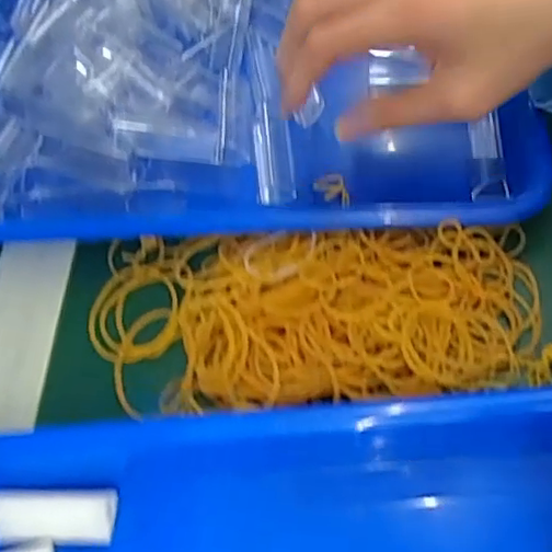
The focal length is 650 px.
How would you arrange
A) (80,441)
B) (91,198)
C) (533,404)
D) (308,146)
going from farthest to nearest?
(308,146) → (91,198) → (80,441) → (533,404)

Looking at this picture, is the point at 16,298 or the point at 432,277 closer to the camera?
the point at 432,277

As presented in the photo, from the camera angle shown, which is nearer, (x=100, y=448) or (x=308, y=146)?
(x=100, y=448)

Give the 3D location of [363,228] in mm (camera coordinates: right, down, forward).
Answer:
(41, -23, 304)

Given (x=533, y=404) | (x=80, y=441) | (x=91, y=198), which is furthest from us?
(x=91, y=198)

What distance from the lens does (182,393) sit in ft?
0.999

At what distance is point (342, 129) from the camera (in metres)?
0.297

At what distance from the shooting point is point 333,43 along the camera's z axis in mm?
269

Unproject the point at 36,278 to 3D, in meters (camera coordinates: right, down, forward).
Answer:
(-0.121, 0.000, 0.352)

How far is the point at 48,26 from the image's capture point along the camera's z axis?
1.337 ft

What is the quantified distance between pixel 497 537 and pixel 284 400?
3.88 inches

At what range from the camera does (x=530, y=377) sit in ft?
0.934

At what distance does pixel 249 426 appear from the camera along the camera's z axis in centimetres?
26.5

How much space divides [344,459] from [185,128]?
0.186 metres

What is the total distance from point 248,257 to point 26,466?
12.4cm

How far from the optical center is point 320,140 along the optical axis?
36.6cm

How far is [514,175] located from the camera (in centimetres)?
30.5

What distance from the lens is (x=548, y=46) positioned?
253 mm

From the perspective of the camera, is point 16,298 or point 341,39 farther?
point 16,298

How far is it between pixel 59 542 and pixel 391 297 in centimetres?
16.4

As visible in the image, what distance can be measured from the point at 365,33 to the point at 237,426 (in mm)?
168

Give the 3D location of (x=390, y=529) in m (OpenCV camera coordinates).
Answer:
(0.046, 0.098, 0.262)

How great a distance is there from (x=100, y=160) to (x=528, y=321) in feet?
0.732
